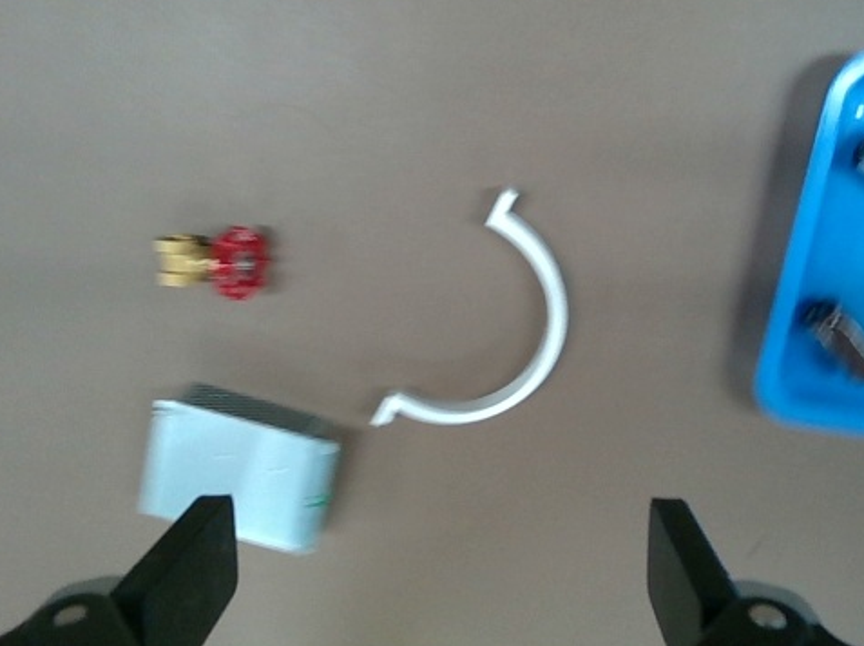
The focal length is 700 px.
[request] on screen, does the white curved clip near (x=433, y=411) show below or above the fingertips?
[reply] The white curved clip near (x=433, y=411) appears above the fingertips in the photo.
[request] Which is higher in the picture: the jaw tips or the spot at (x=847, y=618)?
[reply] In the picture, the jaw tips appear higher than the spot at (x=847, y=618).
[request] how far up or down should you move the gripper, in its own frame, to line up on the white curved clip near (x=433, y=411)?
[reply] You'd move 2.9 in down.
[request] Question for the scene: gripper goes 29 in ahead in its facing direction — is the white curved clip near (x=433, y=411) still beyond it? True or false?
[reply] false
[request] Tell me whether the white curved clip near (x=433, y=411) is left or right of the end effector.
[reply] Going by the photo, left.
